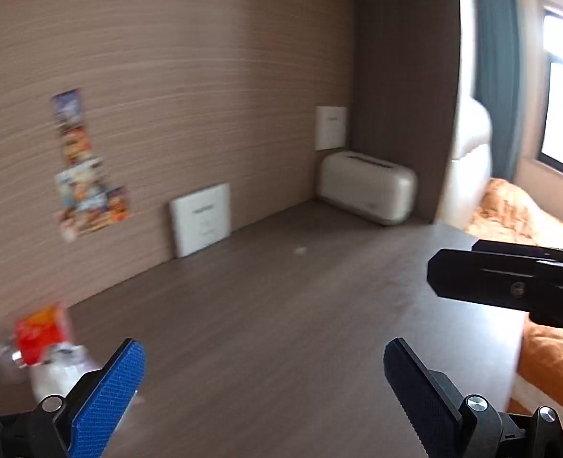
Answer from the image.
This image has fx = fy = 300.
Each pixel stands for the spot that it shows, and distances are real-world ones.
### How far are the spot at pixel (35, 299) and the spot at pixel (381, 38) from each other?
approx 68.7 centimetres

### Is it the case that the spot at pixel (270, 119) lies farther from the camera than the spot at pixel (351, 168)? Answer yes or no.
no

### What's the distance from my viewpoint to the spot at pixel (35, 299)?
It's roughly 23.9 centimetres from the lens.

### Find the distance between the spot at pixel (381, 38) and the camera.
It's 46.2 centimetres away.

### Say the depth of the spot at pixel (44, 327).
Looks like 19.9 centimetres.

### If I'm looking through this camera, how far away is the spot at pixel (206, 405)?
20.4 centimetres or so.

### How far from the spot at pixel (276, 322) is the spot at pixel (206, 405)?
About 11.6 centimetres.

